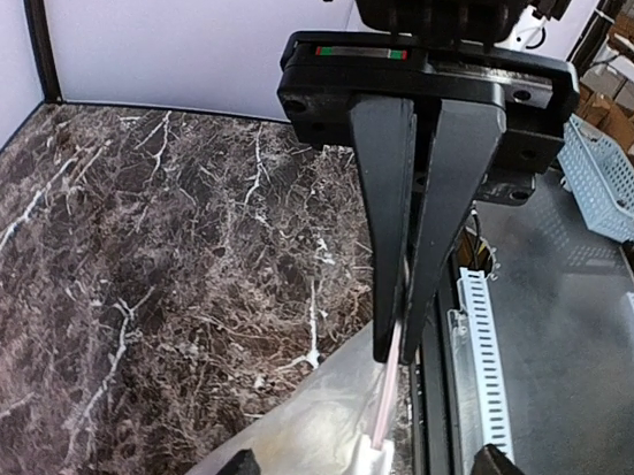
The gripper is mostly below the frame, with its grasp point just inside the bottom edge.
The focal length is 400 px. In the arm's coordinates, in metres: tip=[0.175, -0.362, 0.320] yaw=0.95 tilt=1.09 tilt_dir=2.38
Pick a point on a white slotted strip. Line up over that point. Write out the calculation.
White slotted strip: pixel (487, 358)
Going straight down, the gripper lands at: (367, 468)
Error right in the image: about 0.238 m
Error up in the image: about 0.175 m
Image right, in the arm's axes = (cos(yaw), sin(yaw)) = (cos(0.95), sin(0.95)) = (0.582, 0.813)
Image up, in the arm's axes = (-sin(yaw), cos(yaw)) = (-0.813, 0.582)
Move = error right * image right + error up * image up = 0.238 * (0.582, 0.813) + 0.175 * (-0.813, 0.582) = (-0.004, 0.295) m
Target = tip + move = (0.175, -0.362) + (-0.004, 0.295) = (0.171, -0.067) m
Length of the move = sqrt((-0.004)^2 + 0.295^2) = 0.295 m
Lined up before the move (within 0.02 m)? 0.295 >= 0.02, so no
